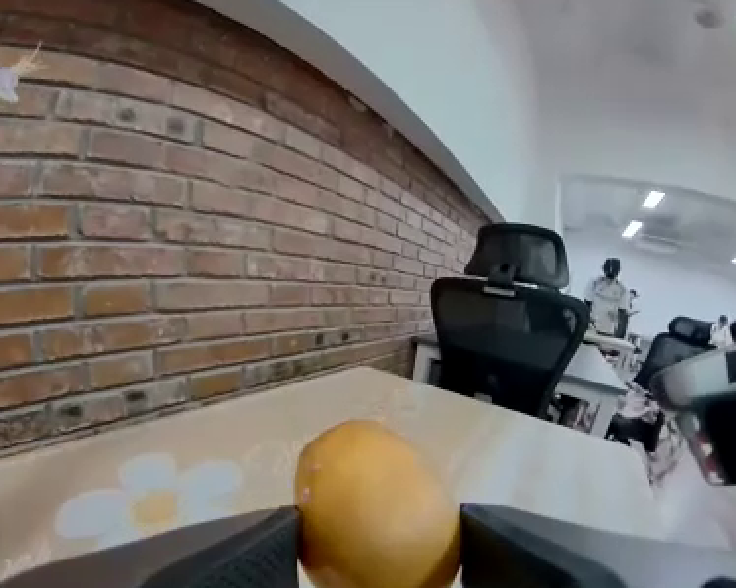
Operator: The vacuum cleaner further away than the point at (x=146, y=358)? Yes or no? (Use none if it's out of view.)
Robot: none
Operator: At which pixel can you see the fruit, and how far away, in centimeters? (Use none if it's out of view.)
Robot: (x=376, y=522), 6.5 centimetres
